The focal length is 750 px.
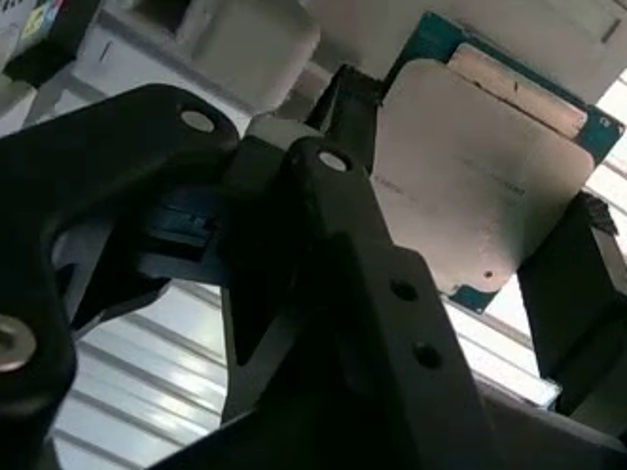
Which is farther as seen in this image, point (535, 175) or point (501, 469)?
point (535, 175)

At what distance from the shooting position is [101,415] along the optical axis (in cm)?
51.2

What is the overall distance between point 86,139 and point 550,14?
0.28 m

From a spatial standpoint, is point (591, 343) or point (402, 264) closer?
point (402, 264)

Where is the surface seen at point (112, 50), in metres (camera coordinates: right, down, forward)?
(-0.097, -0.090, 0.379)

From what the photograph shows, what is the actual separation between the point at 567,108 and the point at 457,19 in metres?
0.22

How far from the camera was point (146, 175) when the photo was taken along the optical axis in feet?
0.32

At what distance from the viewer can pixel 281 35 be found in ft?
0.70

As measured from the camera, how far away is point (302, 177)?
0.11 m

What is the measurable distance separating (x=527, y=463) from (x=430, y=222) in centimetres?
7.5

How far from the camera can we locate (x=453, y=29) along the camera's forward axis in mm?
134

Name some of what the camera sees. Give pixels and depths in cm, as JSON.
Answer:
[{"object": "cpu", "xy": [480, 158], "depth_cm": 14.2}]

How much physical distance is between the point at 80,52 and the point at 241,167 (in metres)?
0.29

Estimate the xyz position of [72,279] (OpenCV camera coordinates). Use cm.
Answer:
(-2.8, 0.5, 9.4)

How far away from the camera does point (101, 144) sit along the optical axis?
99 mm

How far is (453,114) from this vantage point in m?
0.14

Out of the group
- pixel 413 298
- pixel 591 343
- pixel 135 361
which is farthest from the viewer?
pixel 135 361

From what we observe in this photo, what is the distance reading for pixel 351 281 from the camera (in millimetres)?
87
